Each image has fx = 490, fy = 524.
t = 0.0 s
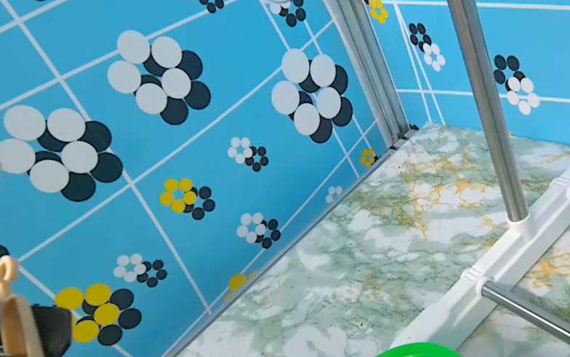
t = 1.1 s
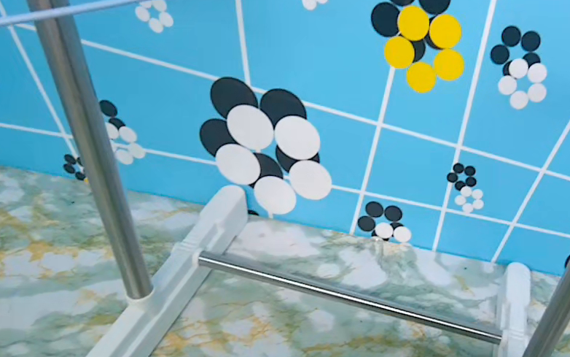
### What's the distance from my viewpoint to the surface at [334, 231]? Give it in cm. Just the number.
70.1

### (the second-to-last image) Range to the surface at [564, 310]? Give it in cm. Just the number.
42.8

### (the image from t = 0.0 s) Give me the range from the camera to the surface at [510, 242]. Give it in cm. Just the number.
48.0

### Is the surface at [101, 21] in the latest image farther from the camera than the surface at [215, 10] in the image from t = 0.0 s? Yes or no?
No.

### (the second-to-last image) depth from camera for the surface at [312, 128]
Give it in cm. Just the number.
85.0

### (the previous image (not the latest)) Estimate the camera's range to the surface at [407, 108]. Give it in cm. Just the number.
86.7

